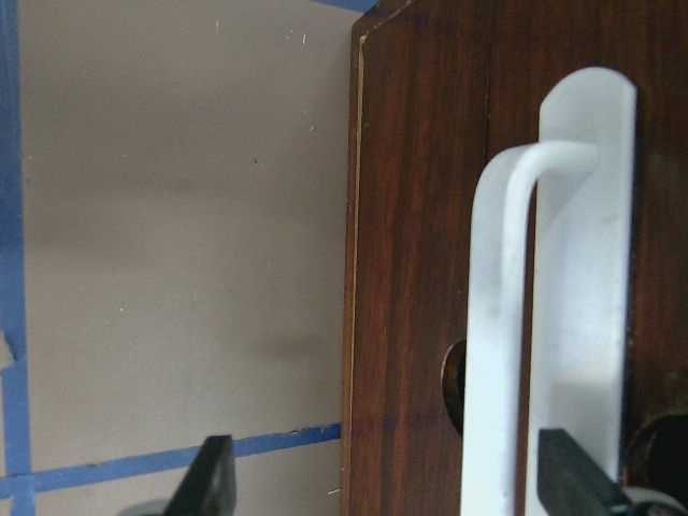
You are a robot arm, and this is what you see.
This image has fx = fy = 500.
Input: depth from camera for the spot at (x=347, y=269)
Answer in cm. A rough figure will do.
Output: about 28 centimeters
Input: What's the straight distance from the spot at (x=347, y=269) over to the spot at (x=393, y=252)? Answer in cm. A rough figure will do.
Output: about 5 centimeters
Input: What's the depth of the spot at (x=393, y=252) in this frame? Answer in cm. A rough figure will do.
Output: about 24 centimeters
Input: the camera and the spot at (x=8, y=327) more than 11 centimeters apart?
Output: yes
